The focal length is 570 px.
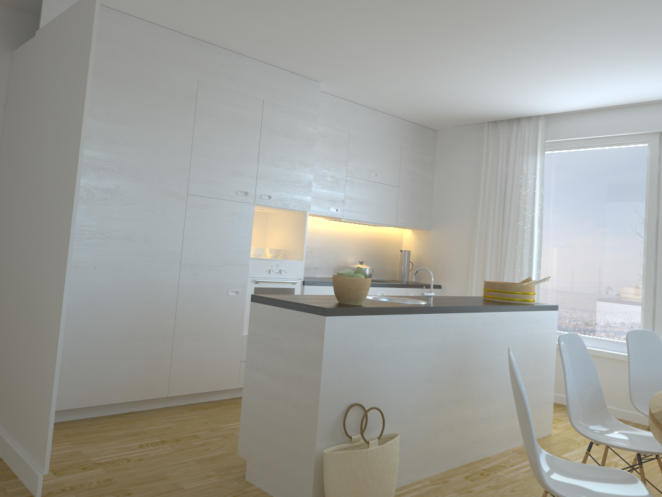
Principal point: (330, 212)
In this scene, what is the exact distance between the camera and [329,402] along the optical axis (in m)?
2.68

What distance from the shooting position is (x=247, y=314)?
15.0 ft

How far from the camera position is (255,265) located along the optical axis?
4616 mm

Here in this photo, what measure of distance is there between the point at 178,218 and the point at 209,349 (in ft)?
3.35

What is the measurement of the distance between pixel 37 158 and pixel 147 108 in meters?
0.96

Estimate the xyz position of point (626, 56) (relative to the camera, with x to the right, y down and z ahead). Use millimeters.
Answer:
(2028, -1067, 3923)

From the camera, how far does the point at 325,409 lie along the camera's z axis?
267 cm

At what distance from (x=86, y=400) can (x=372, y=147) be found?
3.48 metres

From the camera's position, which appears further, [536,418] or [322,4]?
[536,418]

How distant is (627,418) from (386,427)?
2943 millimetres

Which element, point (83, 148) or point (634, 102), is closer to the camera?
point (83, 148)

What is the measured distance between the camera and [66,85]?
9.69 feet

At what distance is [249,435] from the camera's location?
2.98 metres

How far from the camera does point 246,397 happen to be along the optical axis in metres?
3.04

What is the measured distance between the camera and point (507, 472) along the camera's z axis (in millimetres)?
3384

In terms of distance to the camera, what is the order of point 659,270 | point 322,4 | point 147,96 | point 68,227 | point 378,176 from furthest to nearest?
point 378,176 > point 659,270 > point 147,96 > point 322,4 > point 68,227

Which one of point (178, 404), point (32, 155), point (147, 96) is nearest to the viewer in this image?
point (32, 155)

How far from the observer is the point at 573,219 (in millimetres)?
5429

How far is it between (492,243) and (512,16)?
9.41 feet

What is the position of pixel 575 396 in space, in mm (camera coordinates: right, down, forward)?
(1185, 890, 2771)

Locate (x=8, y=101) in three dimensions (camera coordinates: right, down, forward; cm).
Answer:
(-218, -75, 385)

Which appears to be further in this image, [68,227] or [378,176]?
[378,176]

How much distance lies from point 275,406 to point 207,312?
5.19ft
